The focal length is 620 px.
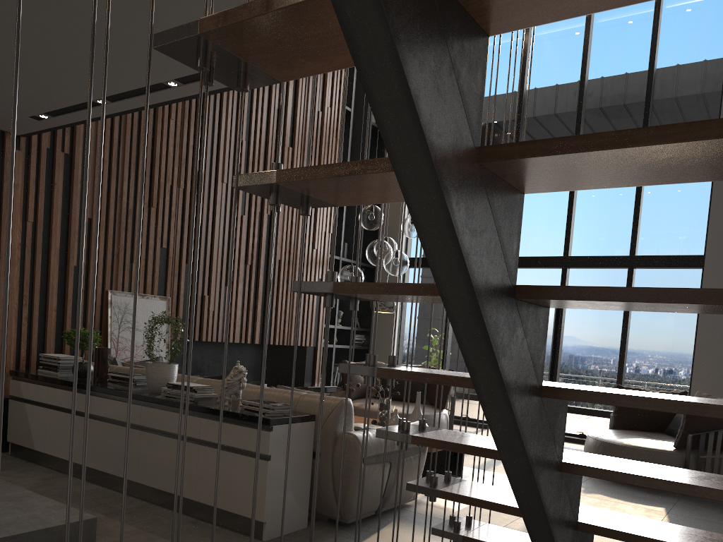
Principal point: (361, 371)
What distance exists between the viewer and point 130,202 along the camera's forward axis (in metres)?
6.08

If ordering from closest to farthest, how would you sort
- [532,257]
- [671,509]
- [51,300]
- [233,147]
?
1. [671,509]
2. [51,300]
3. [233,147]
4. [532,257]

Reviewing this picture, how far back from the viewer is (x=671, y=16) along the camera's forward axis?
785cm

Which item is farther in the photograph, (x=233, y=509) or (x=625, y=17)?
(x=625, y=17)

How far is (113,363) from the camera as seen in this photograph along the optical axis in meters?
5.25

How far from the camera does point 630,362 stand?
813 centimetres

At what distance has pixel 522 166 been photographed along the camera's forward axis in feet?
3.65

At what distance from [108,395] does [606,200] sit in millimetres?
6905

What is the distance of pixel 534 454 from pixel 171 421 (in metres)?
2.88

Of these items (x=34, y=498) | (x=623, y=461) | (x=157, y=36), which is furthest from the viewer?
(x=34, y=498)

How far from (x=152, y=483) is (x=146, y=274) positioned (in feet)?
9.81

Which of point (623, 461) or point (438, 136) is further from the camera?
point (623, 461)

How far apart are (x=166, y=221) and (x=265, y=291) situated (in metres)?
1.65

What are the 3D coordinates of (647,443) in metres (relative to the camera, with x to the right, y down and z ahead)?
(2.70, 0.68, 5.84)

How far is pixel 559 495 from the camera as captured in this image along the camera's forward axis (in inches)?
68.9

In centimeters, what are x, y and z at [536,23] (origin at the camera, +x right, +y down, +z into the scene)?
(30, -59, 104)

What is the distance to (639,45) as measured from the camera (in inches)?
317

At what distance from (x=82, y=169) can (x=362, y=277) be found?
275cm

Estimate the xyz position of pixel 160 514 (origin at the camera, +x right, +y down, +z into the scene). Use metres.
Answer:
(-1.24, 0.89, 3.82)

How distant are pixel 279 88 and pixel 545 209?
398 cm

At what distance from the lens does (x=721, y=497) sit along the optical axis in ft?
5.00

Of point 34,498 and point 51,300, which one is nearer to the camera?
point 34,498

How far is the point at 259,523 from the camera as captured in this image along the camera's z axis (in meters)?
3.51
